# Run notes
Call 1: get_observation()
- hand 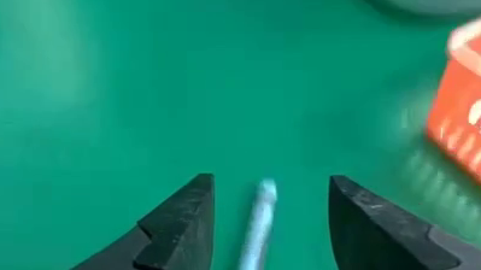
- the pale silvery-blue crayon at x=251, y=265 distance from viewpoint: 14.8cm
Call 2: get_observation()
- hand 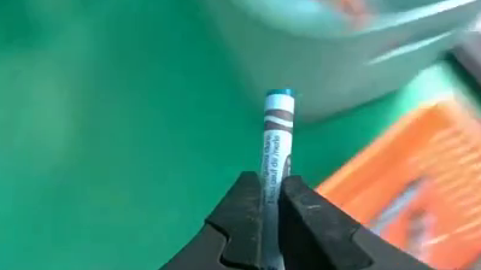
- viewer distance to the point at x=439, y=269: 24.4cm
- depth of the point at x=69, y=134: 27.3cm
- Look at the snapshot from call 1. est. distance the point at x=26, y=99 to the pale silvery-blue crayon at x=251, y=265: 13.5cm
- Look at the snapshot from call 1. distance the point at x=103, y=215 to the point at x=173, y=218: 9.3cm
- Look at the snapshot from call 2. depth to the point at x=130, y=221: 24.6cm
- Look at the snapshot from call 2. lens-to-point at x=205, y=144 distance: 27.7cm
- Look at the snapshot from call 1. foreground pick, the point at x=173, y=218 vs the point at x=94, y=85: the point at x=173, y=218
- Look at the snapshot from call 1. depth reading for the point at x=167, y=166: 17.8cm
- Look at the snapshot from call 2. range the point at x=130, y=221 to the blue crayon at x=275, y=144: 17.1cm
